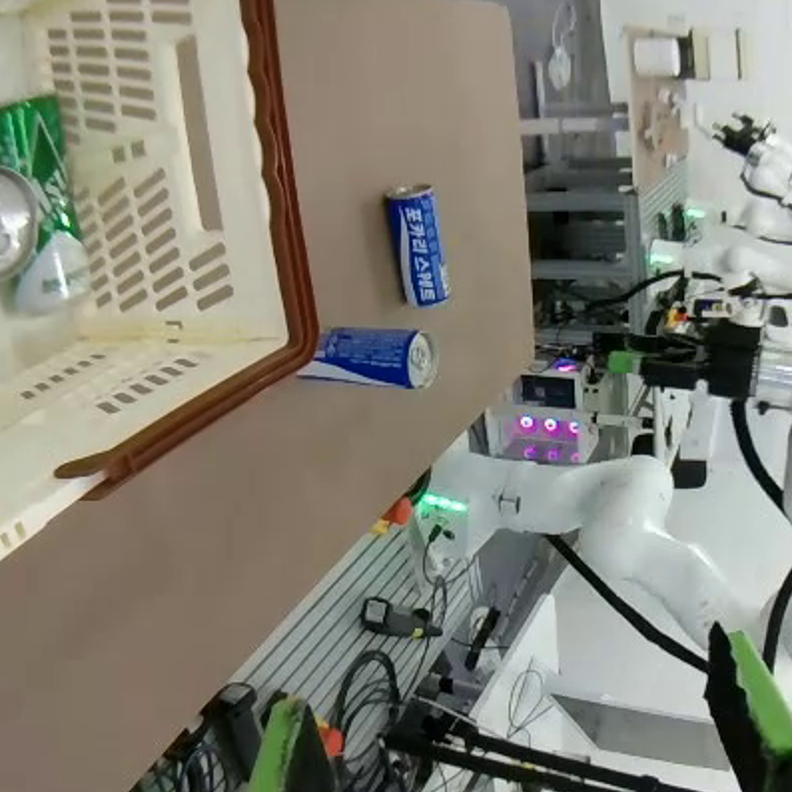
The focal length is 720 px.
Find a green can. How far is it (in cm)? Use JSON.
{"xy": [22, 134], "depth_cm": 31.9}
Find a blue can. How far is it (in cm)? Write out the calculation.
Pixel: (368, 358)
Endpoints: (366, 384), (370, 331)
Apparent span = √((370 − 366)² + (384 − 331)²) = 53 px
True span ≈ 4.8 cm
Distance from the camera = focal length × true span / apparent span = 720 × 4.8 / 53 = 65.2 cm
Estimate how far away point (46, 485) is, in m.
0.250
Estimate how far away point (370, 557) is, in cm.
110.9
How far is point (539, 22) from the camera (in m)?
3.269
